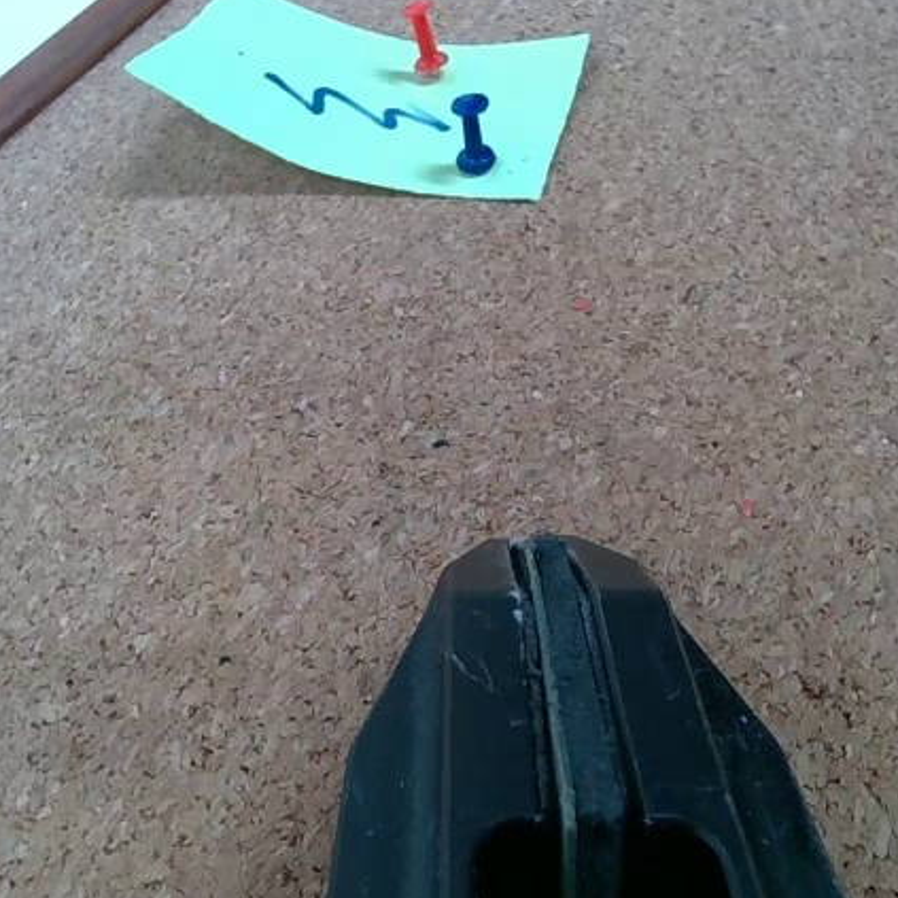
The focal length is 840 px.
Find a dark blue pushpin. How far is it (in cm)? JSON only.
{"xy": [472, 134], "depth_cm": 15.3}
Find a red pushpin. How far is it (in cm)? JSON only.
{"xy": [419, 24], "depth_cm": 17.0}
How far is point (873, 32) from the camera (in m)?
0.168
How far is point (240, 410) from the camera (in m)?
0.132
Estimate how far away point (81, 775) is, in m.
0.102
